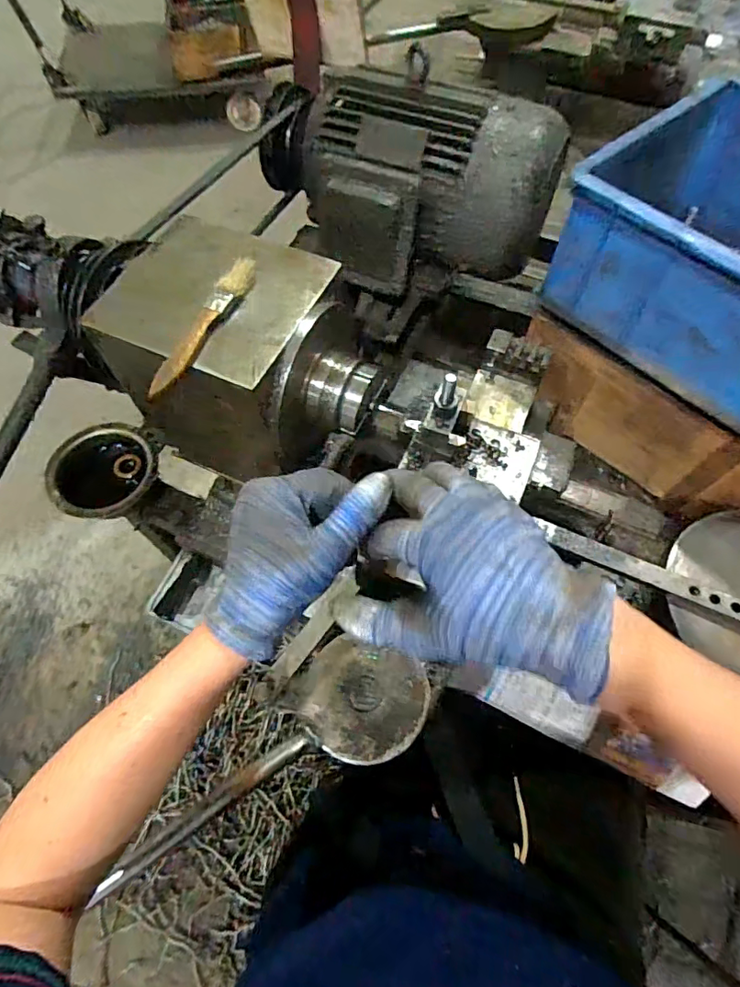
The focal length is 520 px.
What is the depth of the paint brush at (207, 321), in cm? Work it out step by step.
Opposite edges: (254, 260), (147, 399)
Physical size across the view ≈ 14.3 cm
Apparent size = √((254 − 147)² + (399 − 260)²) = 175 px
Depth = focal length × physical size / apparent size = 520 × 14.3 / 175 = 42.5 cm
